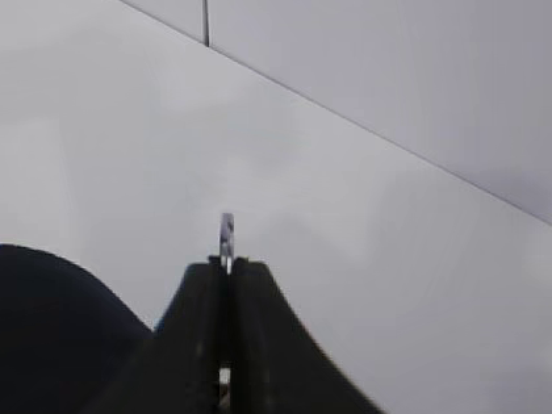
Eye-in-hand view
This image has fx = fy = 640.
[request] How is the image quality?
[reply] The image is soft and low in detail, with the gripper looking blurry.
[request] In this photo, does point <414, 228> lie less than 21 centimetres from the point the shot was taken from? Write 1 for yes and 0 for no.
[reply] 0
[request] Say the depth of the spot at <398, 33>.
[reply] Depth: 41.8 centimetres.
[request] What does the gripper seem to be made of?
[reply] Dark plastic or rubber, perhaps
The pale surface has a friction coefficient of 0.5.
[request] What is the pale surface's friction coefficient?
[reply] 0.5
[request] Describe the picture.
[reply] A dark gripper points toward a plain, pale surface crossed by a thin diagonal seam, with a dark rounded shape at the lower left.
